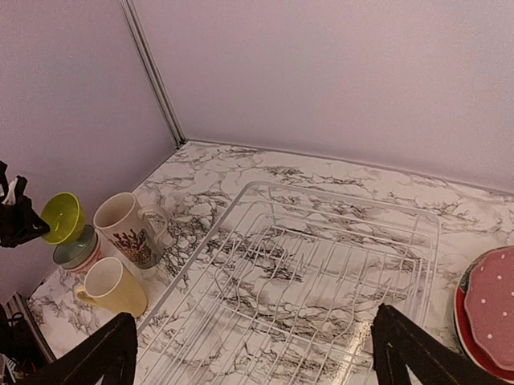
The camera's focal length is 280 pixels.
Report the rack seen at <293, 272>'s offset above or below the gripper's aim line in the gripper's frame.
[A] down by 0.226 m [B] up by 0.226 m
[A] down by 0.226 m
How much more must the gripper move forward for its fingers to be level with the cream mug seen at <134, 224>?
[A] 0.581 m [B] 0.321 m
[B] 0.321 m
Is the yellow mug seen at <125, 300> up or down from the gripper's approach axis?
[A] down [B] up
[A] down
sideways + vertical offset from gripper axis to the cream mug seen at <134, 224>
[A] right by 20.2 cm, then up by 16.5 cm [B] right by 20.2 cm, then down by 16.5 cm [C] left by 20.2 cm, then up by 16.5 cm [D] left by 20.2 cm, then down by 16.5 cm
[D] left by 20.2 cm, then down by 16.5 cm
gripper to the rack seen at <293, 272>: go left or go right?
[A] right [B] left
[A] right
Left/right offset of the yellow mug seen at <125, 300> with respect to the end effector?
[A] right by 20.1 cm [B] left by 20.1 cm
[B] left by 20.1 cm
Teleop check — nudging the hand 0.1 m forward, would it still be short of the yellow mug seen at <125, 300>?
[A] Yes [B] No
[A] Yes
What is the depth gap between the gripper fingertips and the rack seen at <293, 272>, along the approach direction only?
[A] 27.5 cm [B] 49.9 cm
[A] 27.5 cm
